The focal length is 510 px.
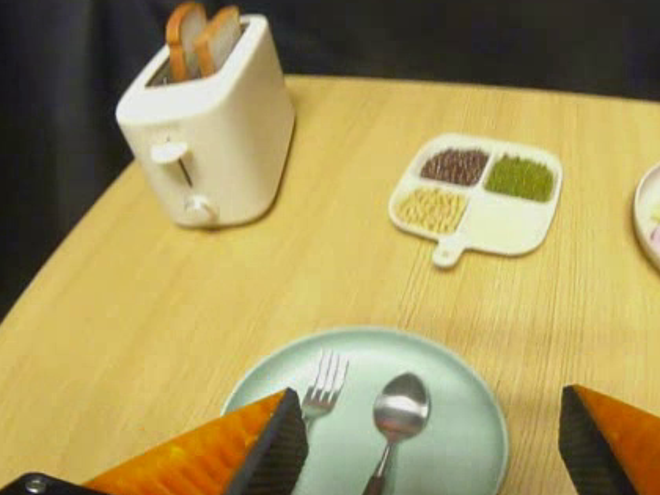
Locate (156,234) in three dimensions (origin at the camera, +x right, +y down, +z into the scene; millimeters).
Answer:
(-196, -12, 557)

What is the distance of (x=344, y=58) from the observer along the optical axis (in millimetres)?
794

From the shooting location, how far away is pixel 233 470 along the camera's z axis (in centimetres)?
10.8

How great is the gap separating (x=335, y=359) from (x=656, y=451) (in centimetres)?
30.8

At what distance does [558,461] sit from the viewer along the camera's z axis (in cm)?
30.6

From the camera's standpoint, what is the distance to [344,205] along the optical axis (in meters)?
0.535

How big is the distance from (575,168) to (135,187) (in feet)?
1.738

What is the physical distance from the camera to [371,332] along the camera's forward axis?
38.6cm

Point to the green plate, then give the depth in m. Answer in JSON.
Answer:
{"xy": [445, 481], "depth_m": 0.309}

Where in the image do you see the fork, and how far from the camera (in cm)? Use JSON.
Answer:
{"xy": [322, 382], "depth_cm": 38.0}

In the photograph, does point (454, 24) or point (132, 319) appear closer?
point (132, 319)

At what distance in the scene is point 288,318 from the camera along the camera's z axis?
446mm

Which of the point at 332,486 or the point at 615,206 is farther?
the point at 615,206

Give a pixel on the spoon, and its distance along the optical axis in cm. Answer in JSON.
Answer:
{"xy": [382, 465], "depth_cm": 32.4}

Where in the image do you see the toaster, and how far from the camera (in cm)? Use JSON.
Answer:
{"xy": [209, 135], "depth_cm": 43.9}

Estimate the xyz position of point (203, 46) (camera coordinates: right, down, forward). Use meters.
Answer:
(-0.127, -0.210, 0.443)

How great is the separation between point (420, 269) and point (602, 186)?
8.77 inches

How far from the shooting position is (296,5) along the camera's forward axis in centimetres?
73.7

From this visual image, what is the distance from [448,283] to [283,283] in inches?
5.90

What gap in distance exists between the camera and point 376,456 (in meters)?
0.337
